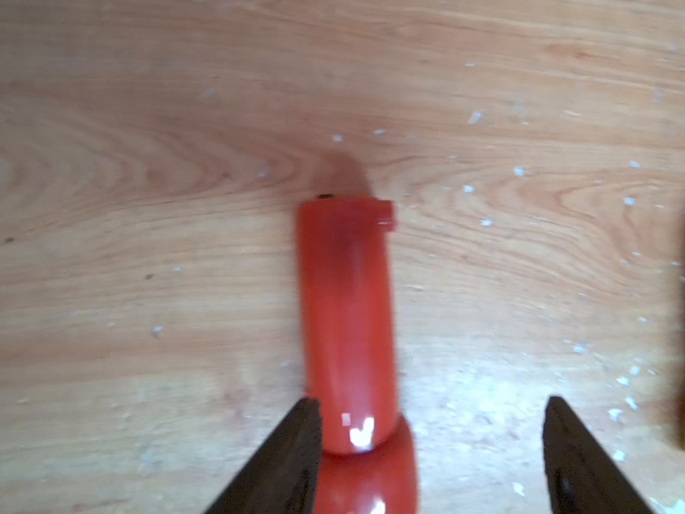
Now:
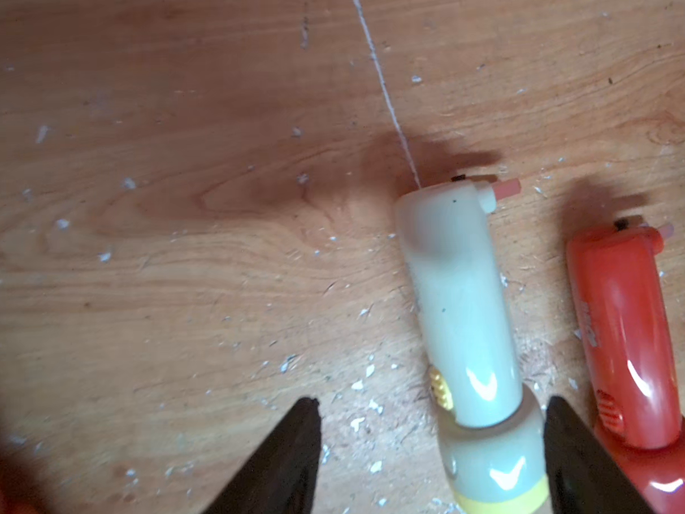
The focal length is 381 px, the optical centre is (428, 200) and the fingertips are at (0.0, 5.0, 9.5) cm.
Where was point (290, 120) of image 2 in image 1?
[632, 154]
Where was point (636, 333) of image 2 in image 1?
out of view
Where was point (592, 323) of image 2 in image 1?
out of view
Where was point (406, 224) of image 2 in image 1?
out of view
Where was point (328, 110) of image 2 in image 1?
[657, 154]
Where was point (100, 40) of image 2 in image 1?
[531, 61]
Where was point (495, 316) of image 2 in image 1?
out of view
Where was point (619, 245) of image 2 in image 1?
out of view
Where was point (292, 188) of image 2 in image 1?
[620, 206]
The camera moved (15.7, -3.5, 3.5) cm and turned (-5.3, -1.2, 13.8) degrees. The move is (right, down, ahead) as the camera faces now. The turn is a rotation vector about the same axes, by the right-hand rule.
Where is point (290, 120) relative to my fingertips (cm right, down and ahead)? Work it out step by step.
In image 1: (632, 154)
Lens distortion: small
Corrected for the turn = (632, 154) rotated by (5.3, 1.2, -13.8) degrees = (625, 67)
Disparity in x = 625 − 290 = 335 px
Pixels from centre = 625 − 428 = 197 px
Depth = (focal length × move right − pixels from centre × move ahead) ÷ disparity = (381 × 15.7 − 197 × 3.5) ÷ 335 = (5981.7 − 689.5) ÷ 335 = 5292.2 ÷ 335 = 15.8 cm
Right of the camera ≈ -5.7 cm
Down from the camera ≈ -3.1 cm
Offset = (right, down, depth) − fingertips = (-5.7, -3.1, 15.8) − (0.0, 5.0, 9.5) = (-5.7, -8.1, 6.3) cm
If I closed now, would that point be between the fingertips? no
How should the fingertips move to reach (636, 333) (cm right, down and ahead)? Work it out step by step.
In image 1: out of view, so can't triangulate
Depth by eye ≈ 16.2 cm
Right of the camera ≈ 8.9 cm
Down from the camera ≈ 5.3 cm
Offset = (right, down, depth) − fingertips = (8.9, 5.3, 16.2) − (0.0, 5.0, 9.5) = (8.9, 0.3, 6.7) cm
If I closed now, would that point be between the fingertips? no
